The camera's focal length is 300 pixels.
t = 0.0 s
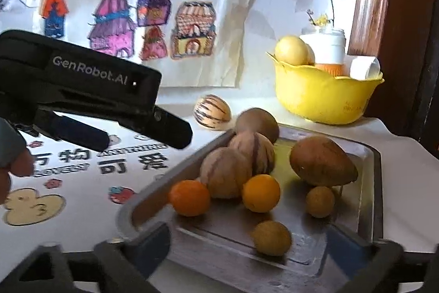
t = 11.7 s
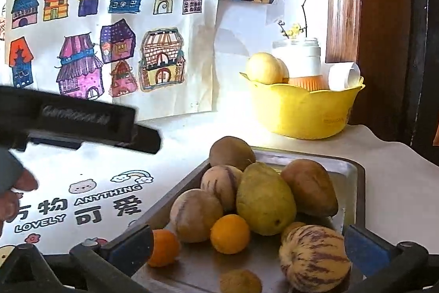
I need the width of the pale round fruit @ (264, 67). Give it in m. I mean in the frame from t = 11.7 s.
0.054 metres
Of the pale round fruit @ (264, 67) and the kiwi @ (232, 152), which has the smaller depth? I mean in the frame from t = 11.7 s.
the kiwi
